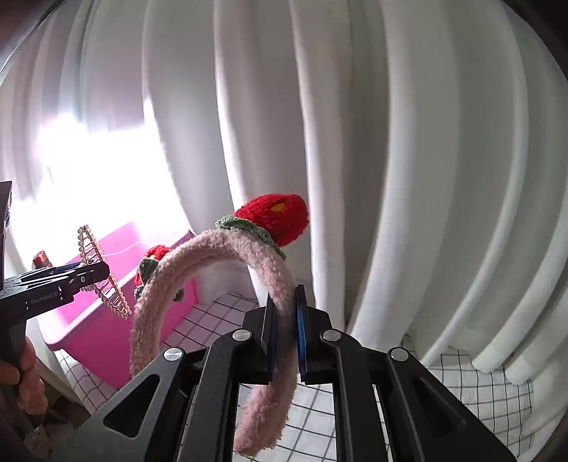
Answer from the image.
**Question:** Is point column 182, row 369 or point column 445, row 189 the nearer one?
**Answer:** point column 182, row 369

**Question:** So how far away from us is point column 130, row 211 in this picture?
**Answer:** about 18.7 in

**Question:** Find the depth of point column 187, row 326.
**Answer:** about 16.3 in

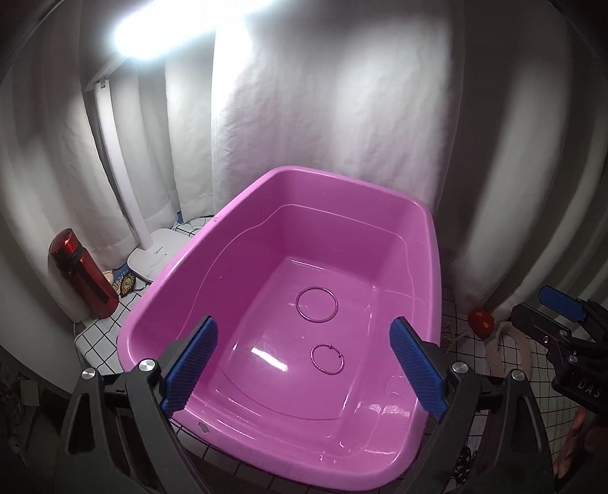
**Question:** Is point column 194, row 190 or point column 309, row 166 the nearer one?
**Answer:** point column 309, row 166

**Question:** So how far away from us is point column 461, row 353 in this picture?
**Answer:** about 13.1 in

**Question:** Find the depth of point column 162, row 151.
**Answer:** about 17.0 in

